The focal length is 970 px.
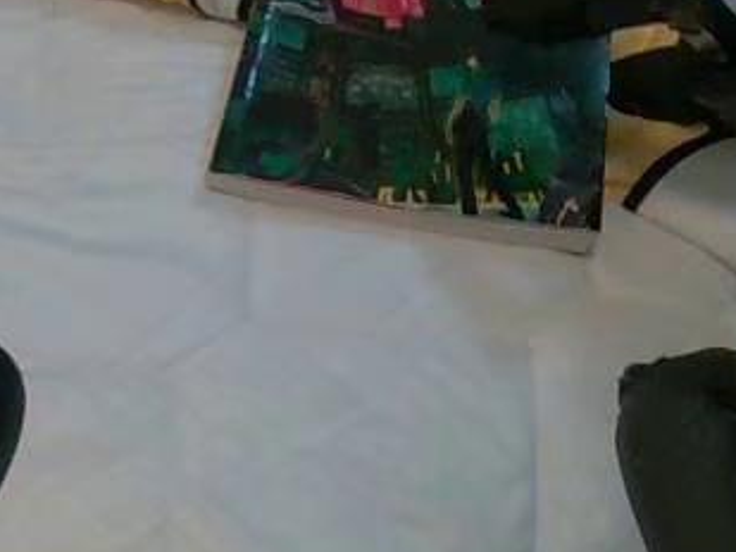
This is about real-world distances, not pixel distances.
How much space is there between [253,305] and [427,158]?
0.09 metres

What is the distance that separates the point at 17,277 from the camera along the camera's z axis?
0.33 meters

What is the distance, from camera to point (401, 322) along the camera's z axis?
334 mm

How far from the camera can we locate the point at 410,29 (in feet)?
1.29

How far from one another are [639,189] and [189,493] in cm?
19.9

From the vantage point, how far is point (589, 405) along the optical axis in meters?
0.33

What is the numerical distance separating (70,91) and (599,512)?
258 millimetres

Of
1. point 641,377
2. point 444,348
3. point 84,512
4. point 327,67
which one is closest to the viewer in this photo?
point 641,377

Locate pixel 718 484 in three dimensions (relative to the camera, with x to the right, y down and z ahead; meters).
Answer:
(0.029, 0.018, 0.086)

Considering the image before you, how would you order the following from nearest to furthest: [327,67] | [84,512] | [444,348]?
[84,512] < [444,348] < [327,67]

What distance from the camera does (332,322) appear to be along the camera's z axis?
33.1cm

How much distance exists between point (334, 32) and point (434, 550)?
206mm

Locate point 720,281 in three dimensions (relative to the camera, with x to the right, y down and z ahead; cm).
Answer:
(12.4, 0.3, 36.6)

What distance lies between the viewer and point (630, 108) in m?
0.38

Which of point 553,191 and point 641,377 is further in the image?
point 553,191

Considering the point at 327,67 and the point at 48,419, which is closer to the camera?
the point at 48,419

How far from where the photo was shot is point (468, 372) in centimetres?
32.8

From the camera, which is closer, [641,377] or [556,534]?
[641,377]

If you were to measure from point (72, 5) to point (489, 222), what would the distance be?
214 millimetres

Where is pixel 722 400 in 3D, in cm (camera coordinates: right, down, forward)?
(3.1, 1.1, 9.0)

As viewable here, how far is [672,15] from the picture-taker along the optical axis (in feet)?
1.05

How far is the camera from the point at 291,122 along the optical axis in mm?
369

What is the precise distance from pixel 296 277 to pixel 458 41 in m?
0.12
